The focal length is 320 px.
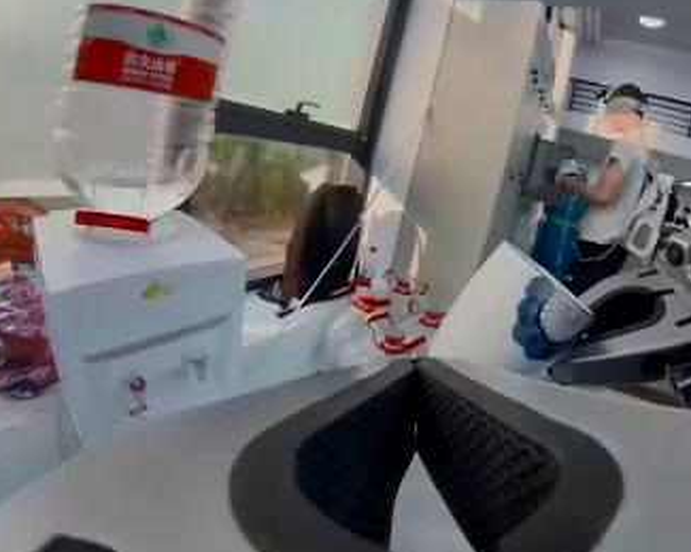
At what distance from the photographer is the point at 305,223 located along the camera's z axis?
1.294m

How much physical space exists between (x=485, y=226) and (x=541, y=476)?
1359 millimetres

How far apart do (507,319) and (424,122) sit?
4.585 ft

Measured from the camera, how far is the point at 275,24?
3.004 ft

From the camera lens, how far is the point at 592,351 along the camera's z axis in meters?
0.172

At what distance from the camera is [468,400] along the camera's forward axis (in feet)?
0.257

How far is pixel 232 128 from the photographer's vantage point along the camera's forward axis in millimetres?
1015

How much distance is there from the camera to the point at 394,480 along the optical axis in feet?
0.329

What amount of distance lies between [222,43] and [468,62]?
119.1 cm

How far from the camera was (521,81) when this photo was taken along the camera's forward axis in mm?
1005

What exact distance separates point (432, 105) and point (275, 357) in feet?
4.102

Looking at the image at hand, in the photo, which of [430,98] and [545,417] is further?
[430,98]

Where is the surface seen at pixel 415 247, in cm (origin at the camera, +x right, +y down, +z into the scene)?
(33.3, -13.2, 151.9)

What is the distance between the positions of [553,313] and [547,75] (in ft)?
5.614

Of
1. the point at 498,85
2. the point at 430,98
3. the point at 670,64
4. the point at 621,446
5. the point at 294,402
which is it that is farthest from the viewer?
the point at 670,64

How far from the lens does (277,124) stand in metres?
1.137

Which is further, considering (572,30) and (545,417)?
(572,30)

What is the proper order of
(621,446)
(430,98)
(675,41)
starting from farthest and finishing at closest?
(675,41) → (430,98) → (621,446)

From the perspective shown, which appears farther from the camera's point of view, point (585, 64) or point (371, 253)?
point (585, 64)

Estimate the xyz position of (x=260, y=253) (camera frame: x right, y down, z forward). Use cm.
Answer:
(-38.5, -9.4, 148.0)

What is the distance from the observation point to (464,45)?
3.654ft

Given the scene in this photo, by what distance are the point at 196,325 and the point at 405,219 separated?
1.173 m

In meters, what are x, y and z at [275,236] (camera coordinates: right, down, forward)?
(-0.328, -0.176, 1.511)
